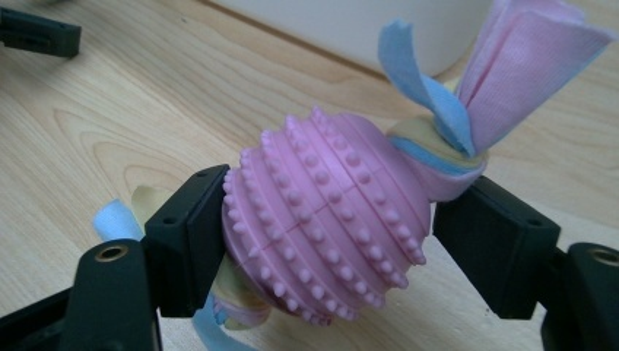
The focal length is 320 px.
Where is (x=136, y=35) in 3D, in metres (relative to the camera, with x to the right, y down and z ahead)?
(-0.128, -0.103, 0.233)

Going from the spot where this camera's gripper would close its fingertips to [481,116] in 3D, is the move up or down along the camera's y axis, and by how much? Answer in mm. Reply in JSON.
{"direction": "up", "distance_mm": 18}

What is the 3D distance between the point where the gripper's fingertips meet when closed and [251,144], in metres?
0.087

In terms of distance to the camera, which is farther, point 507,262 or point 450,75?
point 450,75

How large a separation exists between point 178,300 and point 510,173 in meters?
0.166

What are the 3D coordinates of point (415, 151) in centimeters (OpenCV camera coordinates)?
(2.3, -0.5, 7.0)

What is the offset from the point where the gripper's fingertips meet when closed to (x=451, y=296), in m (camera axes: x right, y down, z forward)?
(0.056, 0.048, 0.030)

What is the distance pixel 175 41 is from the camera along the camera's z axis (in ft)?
0.744

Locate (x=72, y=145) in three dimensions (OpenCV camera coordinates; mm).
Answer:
(-147, -18, 196)

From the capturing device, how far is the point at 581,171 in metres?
0.162

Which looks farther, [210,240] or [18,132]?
[18,132]

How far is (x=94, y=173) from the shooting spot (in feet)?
0.610

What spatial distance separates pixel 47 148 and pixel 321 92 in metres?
0.175

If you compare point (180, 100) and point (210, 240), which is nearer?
point (210, 240)

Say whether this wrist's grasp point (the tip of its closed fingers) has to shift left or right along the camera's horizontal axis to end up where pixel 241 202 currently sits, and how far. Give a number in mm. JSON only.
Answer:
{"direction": "left", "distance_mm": 25}

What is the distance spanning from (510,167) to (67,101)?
27.5cm

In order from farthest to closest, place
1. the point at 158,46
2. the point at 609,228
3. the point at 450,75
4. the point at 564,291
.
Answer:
the point at 158,46 → the point at 450,75 → the point at 609,228 → the point at 564,291

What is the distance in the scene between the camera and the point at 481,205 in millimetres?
78

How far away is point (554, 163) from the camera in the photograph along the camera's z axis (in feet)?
0.540

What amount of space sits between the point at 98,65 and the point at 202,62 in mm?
77

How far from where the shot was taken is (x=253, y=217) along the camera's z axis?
74mm

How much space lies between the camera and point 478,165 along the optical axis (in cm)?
6.9

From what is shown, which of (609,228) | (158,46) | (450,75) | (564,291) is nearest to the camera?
(564,291)

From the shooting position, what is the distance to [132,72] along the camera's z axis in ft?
0.716

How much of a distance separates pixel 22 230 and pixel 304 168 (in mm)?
192

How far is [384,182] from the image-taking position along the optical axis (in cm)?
6.8

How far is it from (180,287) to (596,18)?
0.284 meters
